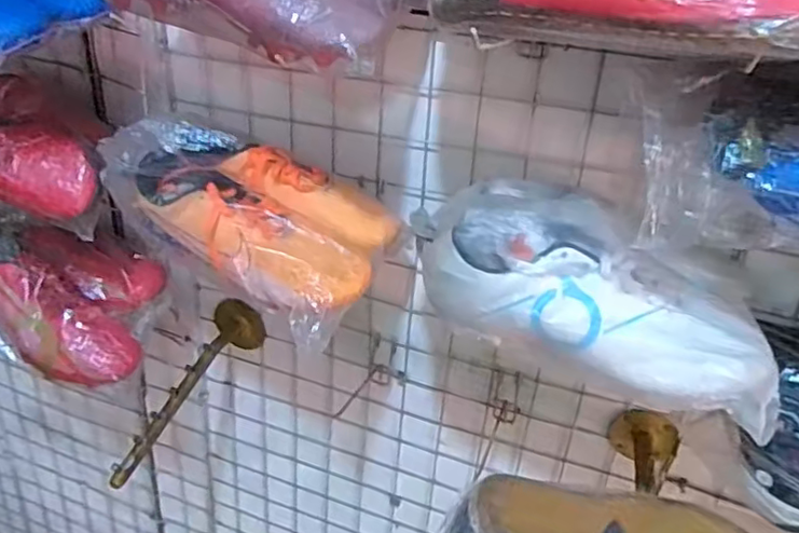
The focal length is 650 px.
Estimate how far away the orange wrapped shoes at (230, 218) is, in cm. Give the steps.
Edge pixels: (132, 124), (362, 297)
Real size ≈ 26.8 cm
Size in pixels = √((362 − 132)² + (297 − 124)²) = 288 px
Depth = focal length × real size ÷ size in pixels = 650 × 26.8 ÷ 288 = 60.5 cm
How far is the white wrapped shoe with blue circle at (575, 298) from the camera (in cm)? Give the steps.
Edge pixels: (413, 217), (779, 401)
Real size ≈ 30.7 cm
Size in pixels = √((779 − 413)² + (401 − 217)²) = 410 px
Depth = focal length × real size ÷ size in pixels = 650 × 30.7 ÷ 410 = 48.7 cm
